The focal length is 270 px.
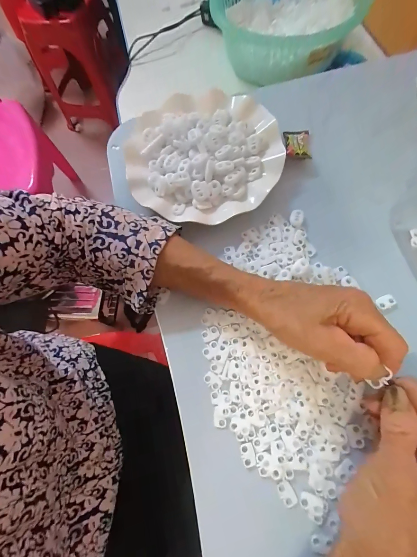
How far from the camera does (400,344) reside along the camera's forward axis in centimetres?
19.1

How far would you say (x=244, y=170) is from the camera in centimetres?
30.9

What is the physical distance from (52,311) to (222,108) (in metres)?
0.801

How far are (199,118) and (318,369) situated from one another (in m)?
0.311

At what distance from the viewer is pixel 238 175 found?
304 mm

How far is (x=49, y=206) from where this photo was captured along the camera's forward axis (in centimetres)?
25.3

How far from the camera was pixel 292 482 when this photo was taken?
0.230 m

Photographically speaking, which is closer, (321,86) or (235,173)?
(235,173)

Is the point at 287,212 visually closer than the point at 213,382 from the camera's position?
No

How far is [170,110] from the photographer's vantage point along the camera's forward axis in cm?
34.8

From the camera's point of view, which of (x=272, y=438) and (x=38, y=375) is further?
(x=38, y=375)

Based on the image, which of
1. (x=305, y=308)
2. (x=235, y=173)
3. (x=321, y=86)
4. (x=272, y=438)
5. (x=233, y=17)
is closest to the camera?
(x=305, y=308)

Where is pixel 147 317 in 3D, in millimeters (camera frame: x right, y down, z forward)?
(-244, 153, 1056)

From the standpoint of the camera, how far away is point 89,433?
328 millimetres

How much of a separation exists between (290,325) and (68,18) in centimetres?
158.2

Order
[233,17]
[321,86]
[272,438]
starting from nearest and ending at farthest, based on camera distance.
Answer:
1. [272,438]
2. [321,86]
3. [233,17]

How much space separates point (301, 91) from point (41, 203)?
35.0 cm

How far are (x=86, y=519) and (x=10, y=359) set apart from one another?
0.191 m

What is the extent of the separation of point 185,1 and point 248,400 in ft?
2.645

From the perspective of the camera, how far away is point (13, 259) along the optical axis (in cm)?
21.9

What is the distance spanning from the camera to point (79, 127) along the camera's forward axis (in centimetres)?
156.9

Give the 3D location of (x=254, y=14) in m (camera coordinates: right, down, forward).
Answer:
(0.083, -0.473, 0.478)

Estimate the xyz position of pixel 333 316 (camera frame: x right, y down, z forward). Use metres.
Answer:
(0.092, 0.028, 0.195)
